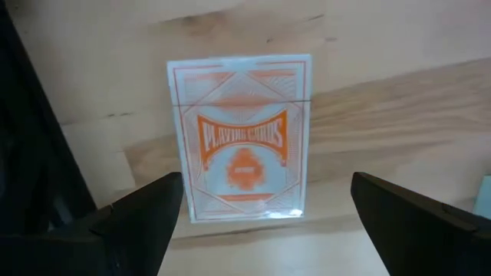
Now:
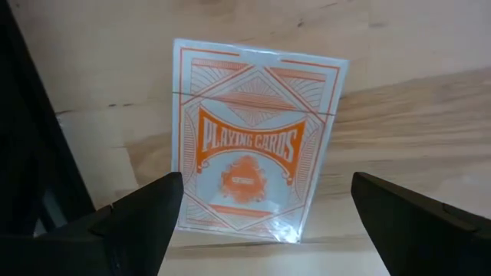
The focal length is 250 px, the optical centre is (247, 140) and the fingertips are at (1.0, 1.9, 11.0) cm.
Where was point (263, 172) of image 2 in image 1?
[260, 159]
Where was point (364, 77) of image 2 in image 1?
[325, 80]
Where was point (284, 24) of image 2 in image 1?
[256, 41]
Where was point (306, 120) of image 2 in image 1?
[287, 109]
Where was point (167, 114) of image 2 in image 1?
[167, 122]
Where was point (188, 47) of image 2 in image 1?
[179, 67]
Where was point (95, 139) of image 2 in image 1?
[95, 145]
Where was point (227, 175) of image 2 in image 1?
[230, 167]
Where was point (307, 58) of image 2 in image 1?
[277, 58]
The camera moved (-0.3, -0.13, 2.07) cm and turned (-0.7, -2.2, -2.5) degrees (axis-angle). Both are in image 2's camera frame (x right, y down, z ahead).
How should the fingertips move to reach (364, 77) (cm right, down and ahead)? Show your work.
Match in image 1: (325, 80)
Lens distortion: small
With the camera's turn undone = (325, 80) rotated by (0.7, 2.2, 2.5) degrees = (339, 80)
Shift in x = 339 − 364 = -25 px
Pixels from centre = 339 − 247 = 92 px
Depth = (focal length × move right − pixels from centre × move ahead) / shift = (250 × (-0.3) − 92 × 2.07) / (-25) = (-75 − 190.44) / (-25) = -265.44 / (-25) = 10.6 cm
Right of the camera = (x − centre x) × depth / focal length = (364 − 247) × 10.6 / 250 = 5.0 cm
Down from the camera = (y − centre y) × depth / focal length = (77 − 140) × 10.6 / 250 = -2.7 cm
From the fingertips = (right, down, depth) − fingertips = (5.0, -2.7, 10.6) − (1.0, 1.9, 11.0) = (4.0, -4.6, -0.4) cm
If I closed now, would that point be between the fingertips? no
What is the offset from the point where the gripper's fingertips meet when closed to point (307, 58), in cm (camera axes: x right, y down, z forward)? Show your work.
Match in image 1: (277, 58)
Lens distortion: small
With the camera's turn undone = (277, 58) rotated by (0.7, 2.2, 2.5) degrees = (291, 56)
Shift in x = 291 − 307 = -16 px
Pixels from centre = 291 − 247 = 44 px
Depth = (focal length × move right − pixels from centre × move ahead) / shift = (250 × (-0.3) − 44 × 2.07) / (-16) = (-75 − 91.08) / (-16) = -166.08 / (-16) = 10.4 cm
Right of the camera = (x − centre x) × depth / focal length = (307 − 247) × 10.4 / 250 = 2.5 cm
Down from the camera = (y − centre y) × depth / focal length = (58 − 140) × 10.4 / 250 = -3.4 cm
From the fingertips = (right, down, depth) − fingertips = (2.5, -3.4, 10.4) − (1.0, 1.9, 11.0) = (1.5, -5.3, -0.6) cm
If I closed now, would that point be between the fingertips? no
